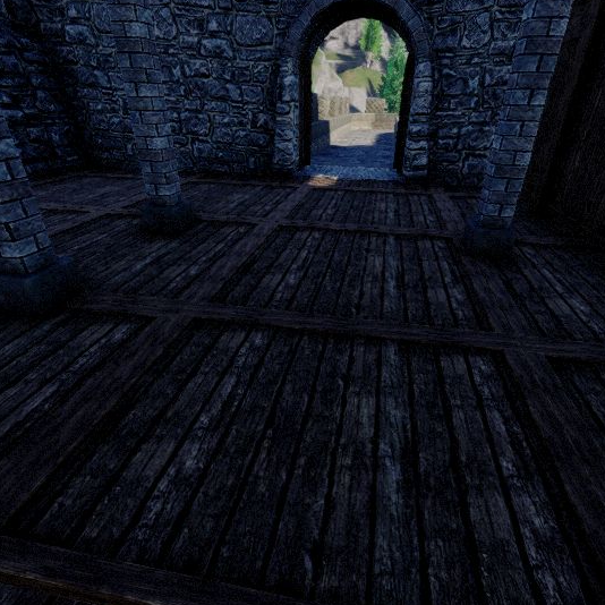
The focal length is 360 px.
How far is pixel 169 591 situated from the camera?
147cm

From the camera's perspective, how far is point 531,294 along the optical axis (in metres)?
3.81

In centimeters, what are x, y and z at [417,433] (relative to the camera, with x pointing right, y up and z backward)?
(71, -81, -219)

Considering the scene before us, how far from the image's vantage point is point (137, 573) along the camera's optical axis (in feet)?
5.02

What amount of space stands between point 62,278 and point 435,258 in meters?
4.20

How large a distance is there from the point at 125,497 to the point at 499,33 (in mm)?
10016

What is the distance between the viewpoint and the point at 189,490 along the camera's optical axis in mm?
1894

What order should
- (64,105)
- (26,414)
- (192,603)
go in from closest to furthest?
(192,603) < (26,414) < (64,105)

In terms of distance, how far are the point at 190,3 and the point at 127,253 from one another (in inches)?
280

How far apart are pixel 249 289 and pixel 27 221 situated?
2.00m

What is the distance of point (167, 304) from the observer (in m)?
3.58

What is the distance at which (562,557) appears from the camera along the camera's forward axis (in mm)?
1553

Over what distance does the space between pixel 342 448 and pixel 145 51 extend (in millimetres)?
5093

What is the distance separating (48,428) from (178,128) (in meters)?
9.47

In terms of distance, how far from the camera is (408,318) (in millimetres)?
3377

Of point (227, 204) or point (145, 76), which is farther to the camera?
point (227, 204)

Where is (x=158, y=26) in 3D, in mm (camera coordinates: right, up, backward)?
(-3367, 6469, -8854)

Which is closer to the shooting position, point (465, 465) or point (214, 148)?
point (465, 465)

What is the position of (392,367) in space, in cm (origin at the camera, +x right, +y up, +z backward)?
(70, -50, -275)

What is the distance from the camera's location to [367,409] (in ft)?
7.77

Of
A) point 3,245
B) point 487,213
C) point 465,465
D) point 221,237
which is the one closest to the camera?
point 465,465

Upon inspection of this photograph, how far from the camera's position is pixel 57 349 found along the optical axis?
300 centimetres

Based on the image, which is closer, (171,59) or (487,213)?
(487,213)
